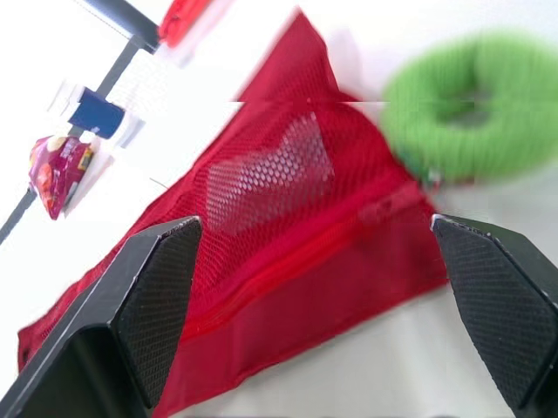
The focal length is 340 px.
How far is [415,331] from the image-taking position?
0.384ft

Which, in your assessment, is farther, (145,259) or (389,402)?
(389,402)

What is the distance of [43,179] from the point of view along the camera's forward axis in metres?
0.565

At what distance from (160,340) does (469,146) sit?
0.347ft

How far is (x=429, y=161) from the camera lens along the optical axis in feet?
0.359

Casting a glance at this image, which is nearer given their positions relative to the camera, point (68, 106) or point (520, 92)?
point (520, 92)

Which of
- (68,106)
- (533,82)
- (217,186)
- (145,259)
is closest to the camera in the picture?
(145,259)

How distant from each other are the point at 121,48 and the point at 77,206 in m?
0.430

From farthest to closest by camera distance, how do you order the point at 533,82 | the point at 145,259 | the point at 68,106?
the point at 68,106 → the point at 533,82 → the point at 145,259

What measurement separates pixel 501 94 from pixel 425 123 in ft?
0.081

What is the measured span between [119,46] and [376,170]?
817 millimetres

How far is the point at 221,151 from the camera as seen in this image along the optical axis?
0.206 metres

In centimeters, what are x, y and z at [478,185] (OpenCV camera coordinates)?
(6.8, -0.8, 11.5)

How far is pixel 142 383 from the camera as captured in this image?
0.062 meters

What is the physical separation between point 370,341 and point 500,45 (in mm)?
112

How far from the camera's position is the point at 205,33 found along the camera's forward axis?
0.456m

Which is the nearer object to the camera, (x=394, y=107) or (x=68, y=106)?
(x=394, y=107)

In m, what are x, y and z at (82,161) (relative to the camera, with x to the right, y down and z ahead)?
(-0.338, -0.079, 0.585)

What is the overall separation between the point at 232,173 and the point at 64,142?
540 millimetres

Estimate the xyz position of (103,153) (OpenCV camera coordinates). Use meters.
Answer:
(-0.283, -0.087, 0.548)

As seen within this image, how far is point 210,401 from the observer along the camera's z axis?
0.166 metres

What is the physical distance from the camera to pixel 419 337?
0.115 m

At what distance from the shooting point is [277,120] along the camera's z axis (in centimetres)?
17.3
